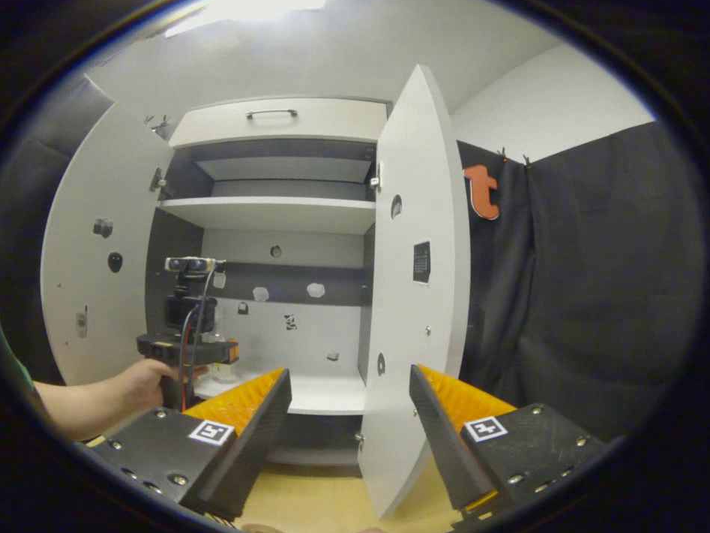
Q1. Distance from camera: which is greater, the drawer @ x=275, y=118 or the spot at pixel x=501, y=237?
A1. the spot at pixel x=501, y=237

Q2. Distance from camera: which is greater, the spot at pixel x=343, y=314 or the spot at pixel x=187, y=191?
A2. the spot at pixel x=343, y=314

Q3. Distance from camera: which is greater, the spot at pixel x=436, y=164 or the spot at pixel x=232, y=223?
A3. the spot at pixel x=232, y=223

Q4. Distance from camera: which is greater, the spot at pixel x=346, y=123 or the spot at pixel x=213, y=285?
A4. the spot at pixel x=213, y=285

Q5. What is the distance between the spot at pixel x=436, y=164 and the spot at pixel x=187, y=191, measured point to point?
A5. 59.0 centimeters

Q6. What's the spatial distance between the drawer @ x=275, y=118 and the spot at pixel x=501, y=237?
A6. 93.3 centimeters

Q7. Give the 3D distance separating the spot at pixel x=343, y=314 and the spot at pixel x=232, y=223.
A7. 42.7 centimeters

